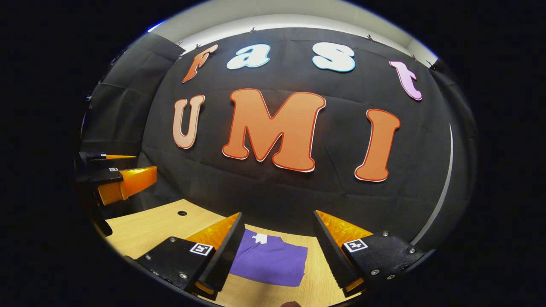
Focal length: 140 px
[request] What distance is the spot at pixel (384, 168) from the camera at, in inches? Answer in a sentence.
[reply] That's 6.3 inches.
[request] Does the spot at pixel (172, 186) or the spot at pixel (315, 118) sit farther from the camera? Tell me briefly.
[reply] Farther: the spot at pixel (172, 186)
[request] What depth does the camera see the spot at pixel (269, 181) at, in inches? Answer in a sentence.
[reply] The spot at pixel (269, 181) sits about 8.0 inches away.
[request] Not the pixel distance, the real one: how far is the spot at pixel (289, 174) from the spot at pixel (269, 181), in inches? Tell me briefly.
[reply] Approximately 1.3 inches.
